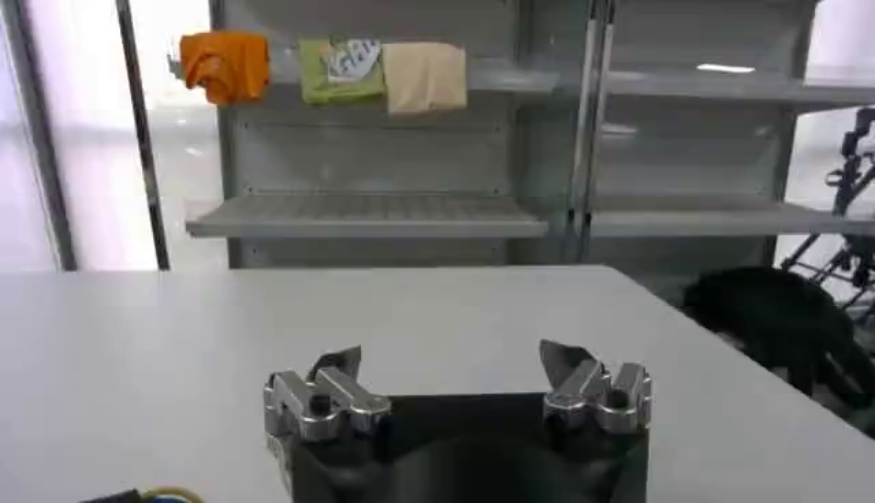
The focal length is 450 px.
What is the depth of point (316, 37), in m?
1.37
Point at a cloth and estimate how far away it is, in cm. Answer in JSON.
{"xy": [226, 60], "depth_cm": 99.2}
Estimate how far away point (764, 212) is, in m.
1.41
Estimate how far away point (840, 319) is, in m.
1.12
